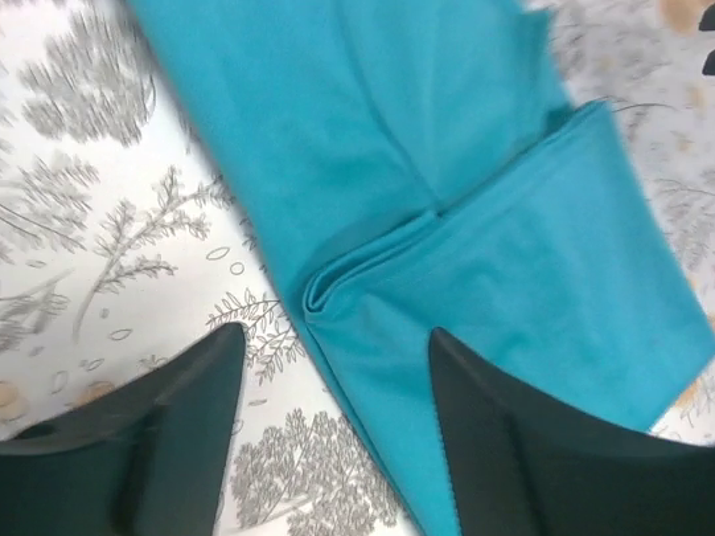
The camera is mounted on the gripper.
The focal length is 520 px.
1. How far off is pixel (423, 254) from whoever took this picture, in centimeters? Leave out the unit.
25.2
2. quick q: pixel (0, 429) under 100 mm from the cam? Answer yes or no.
no
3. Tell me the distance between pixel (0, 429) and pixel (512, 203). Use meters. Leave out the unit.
0.258
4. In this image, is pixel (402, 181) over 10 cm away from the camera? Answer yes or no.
yes
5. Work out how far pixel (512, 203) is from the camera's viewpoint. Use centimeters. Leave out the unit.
27.9
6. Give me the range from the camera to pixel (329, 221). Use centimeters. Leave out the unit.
25.1
